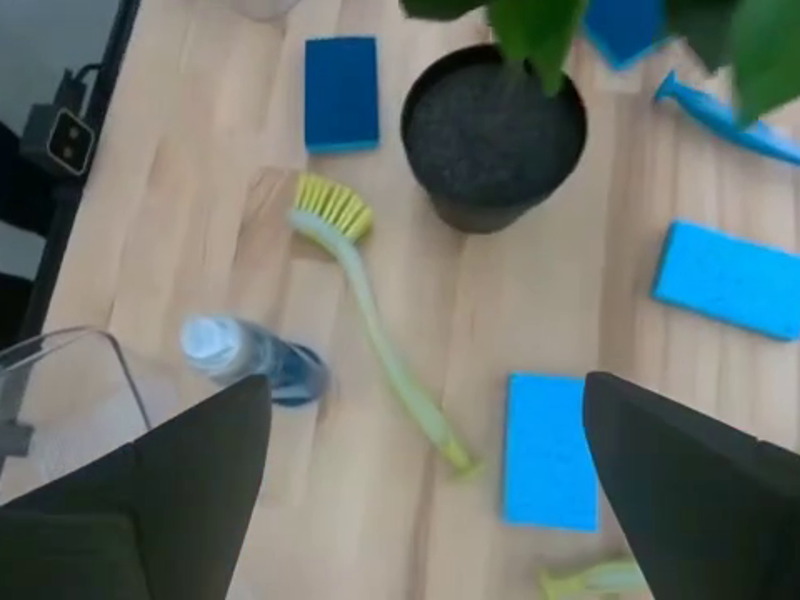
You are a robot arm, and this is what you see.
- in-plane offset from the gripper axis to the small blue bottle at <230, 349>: Left by 8.4 centimeters, then down by 5.9 centimeters.
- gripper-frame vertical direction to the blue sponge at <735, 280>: Down.
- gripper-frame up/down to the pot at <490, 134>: Up by 3.5 centimeters.
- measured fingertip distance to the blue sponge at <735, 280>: 38.4 centimeters.
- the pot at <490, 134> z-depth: 36.5 centimeters.
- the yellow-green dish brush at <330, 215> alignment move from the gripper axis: Left by 5.0 centimeters, then down by 2.8 centimeters.
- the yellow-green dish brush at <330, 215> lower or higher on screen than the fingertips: Higher.
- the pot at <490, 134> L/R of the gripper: Right.
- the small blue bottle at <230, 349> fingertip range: 17.7 centimeters.
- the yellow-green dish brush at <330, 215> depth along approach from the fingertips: 32.1 centimeters.
